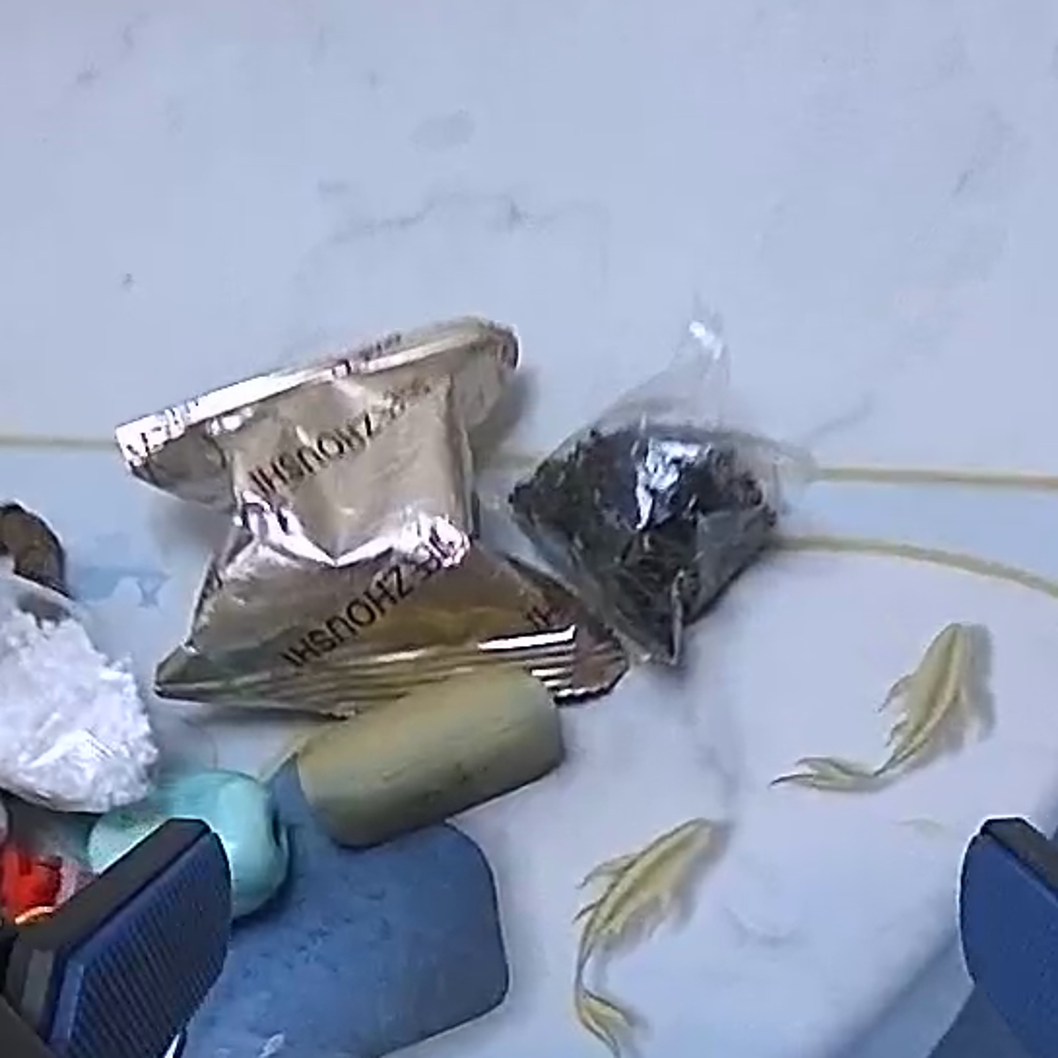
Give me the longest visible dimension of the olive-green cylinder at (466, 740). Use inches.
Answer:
2.0 inches.
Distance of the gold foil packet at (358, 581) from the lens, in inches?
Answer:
10.7 inches.
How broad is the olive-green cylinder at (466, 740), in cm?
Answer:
2.4 centimeters.
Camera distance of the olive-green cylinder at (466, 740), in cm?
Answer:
26.3 centimeters.
